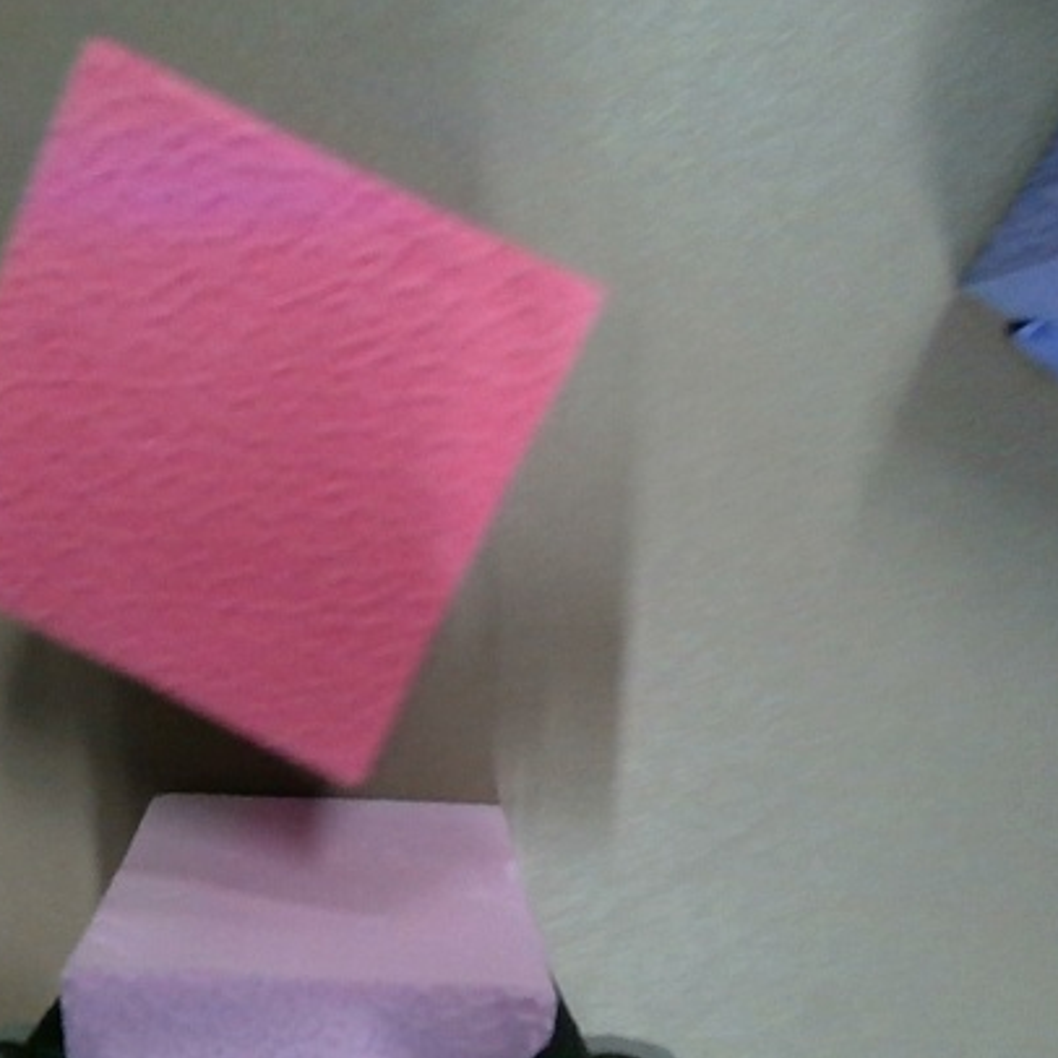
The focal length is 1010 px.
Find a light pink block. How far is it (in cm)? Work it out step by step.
Location: (311, 999)
Endpoints: (66, 1020), (551, 1020)
Apparent size = 551 - 66 = 485 px
Real size ~ 5.6 cm
Depth = focal length * real size / apparent size = 1010 * 5.6 / 485 = 11.7 cm
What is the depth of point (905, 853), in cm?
17.2
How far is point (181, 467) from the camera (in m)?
0.11
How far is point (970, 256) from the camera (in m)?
0.15
